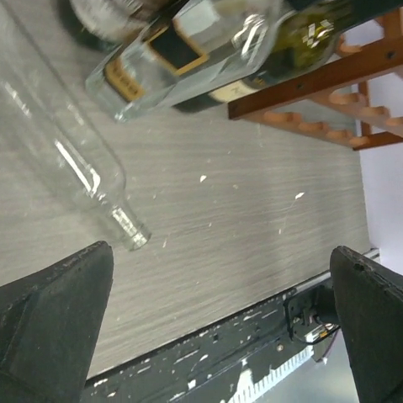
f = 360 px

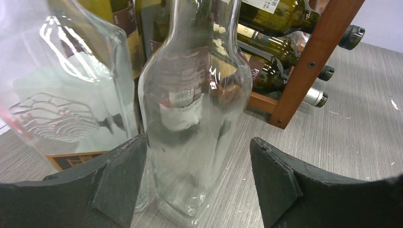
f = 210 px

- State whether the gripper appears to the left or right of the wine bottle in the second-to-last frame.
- Left.
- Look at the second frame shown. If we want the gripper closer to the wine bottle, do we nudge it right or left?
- Right.
